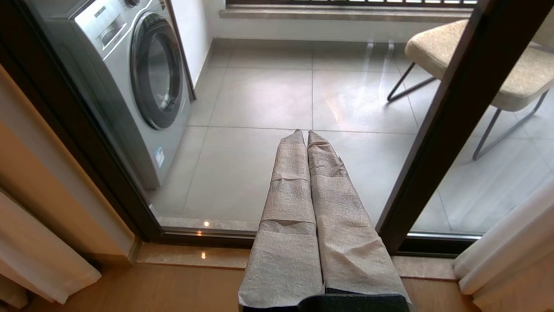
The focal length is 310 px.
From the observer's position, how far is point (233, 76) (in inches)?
75.75

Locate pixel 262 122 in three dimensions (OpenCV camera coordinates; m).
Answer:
(-0.070, -0.169, 1.666)

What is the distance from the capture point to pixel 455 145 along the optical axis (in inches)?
29.71

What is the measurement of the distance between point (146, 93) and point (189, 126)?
48.3 centimetres

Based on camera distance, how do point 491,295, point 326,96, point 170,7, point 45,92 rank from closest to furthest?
point 45,92 → point 491,295 → point 170,7 → point 326,96

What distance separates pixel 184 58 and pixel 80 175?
2.744 ft

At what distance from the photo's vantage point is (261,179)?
1.435m

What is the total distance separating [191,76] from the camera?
1674 mm

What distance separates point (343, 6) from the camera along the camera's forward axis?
6.166ft

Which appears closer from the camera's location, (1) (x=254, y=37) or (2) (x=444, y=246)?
(2) (x=444, y=246)

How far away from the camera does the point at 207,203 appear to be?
136.2 centimetres

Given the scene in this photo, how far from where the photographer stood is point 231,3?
75.67 inches

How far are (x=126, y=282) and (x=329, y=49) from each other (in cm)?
171.0

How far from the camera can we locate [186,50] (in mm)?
1584

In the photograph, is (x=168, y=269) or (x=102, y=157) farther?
(x=168, y=269)

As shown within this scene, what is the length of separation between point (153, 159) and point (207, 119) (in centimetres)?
48.6

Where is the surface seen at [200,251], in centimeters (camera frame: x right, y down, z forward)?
(-29.5, 37.8, 122.0)

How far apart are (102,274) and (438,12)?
2.131 m

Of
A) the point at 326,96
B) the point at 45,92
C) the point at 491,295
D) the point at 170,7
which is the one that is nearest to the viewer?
the point at 45,92

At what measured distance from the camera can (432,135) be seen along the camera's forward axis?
749 millimetres

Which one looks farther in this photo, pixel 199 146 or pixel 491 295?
pixel 199 146

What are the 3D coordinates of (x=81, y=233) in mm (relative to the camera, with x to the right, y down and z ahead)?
(-644, 259, 1033)

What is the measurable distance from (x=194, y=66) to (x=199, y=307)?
119.7 cm
